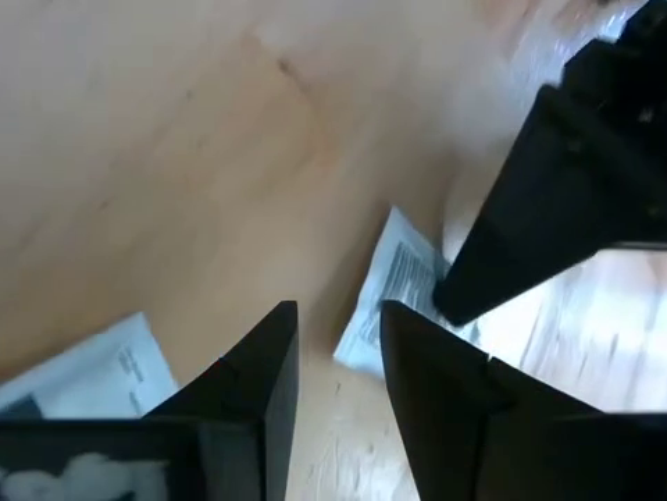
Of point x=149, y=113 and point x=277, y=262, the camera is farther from point x=277, y=262.
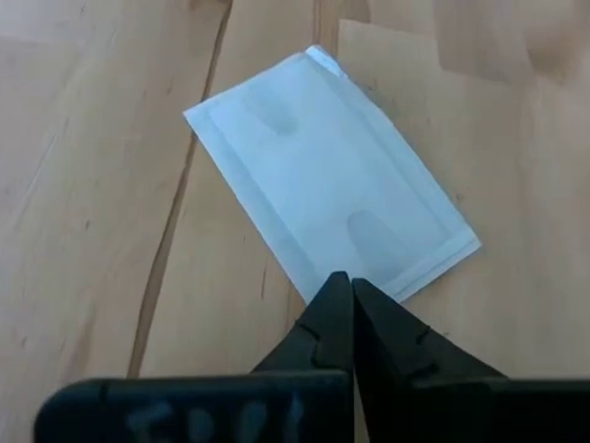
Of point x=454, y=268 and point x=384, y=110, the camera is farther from point x=384, y=110.
